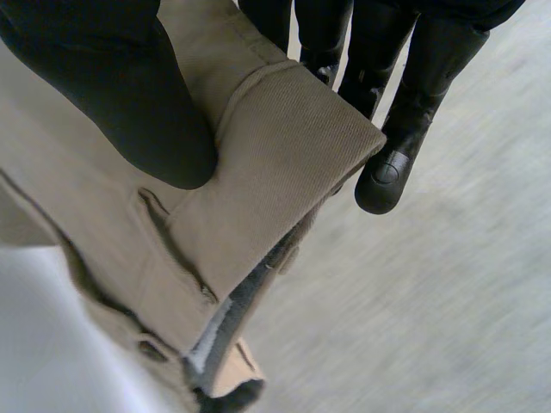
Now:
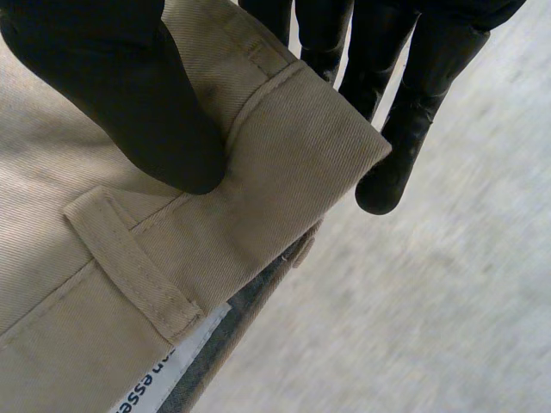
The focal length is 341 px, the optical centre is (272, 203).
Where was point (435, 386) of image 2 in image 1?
[419, 343]
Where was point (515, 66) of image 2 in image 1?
out of view
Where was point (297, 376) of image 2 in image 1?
[264, 314]
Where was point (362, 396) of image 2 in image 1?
[335, 344]
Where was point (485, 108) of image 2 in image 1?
[518, 64]
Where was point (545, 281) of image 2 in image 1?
out of view
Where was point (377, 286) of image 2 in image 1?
[373, 228]
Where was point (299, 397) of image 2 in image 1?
[262, 337]
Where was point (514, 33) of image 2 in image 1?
out of view
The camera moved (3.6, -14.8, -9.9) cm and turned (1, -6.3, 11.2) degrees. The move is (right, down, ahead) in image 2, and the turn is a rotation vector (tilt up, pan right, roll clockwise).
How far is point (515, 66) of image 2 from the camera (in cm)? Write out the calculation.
In image 1: out of view, so can't triangulate
Depth by eye ≈ 68.3 cm
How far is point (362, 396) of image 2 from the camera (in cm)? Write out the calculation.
In image 1: (335, 344)
Lens distortion: small
With the camera's turn undone = (335, 344) rotated by (-1, 6.3, -11.2) degrees = (403, 336)
Shift in y = 336 - 396 = -60 px
Pixels from centre = 336 - 203 = 133 px
Depth = (focal length · move down - pixels from centre · move ahead) / shift = (341 · (-14.8) - 133 · (-9.9)) / (-60) = (-5046.8 - (-1316.7)) / (-60) = -3730.1 / (-60) = 62.2 cm
